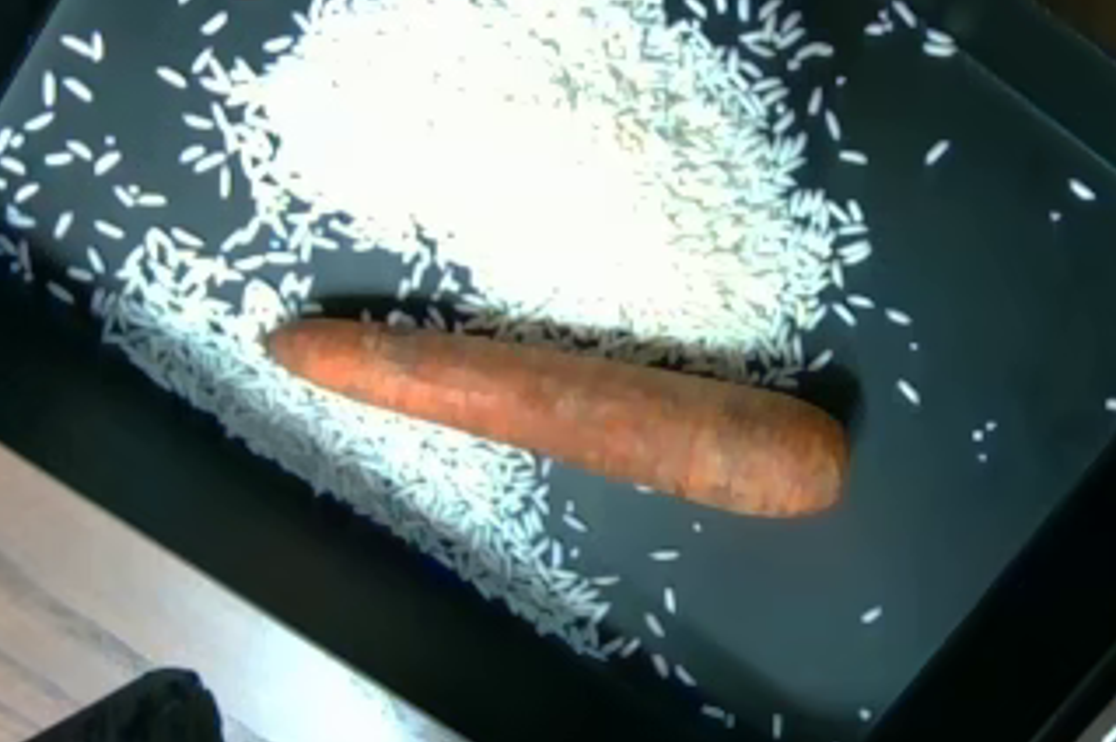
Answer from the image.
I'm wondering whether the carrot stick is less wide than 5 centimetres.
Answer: Yes
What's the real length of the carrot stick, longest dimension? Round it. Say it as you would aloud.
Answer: Thirteen centimetres
